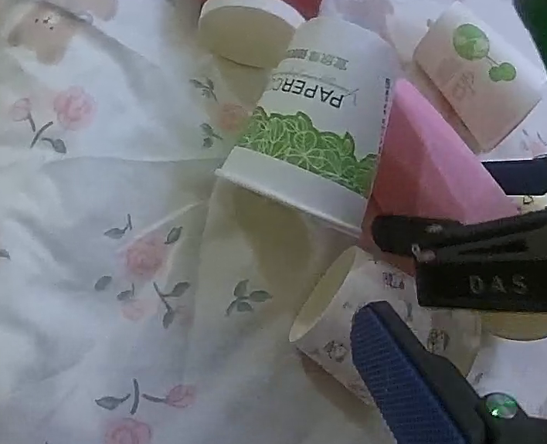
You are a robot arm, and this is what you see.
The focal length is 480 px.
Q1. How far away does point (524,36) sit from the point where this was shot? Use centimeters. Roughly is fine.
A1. I'd say 37 centimeters.

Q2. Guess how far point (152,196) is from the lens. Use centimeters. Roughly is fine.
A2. The depth is 22 centimeters.

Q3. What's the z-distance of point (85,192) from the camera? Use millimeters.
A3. Somewhere near 199 millimeters.

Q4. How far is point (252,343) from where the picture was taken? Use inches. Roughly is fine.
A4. Approximately 9 inches.

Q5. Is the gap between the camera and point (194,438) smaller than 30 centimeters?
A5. Yes.

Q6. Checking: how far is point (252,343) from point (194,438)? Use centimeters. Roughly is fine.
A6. It comes to 5 centimeters.

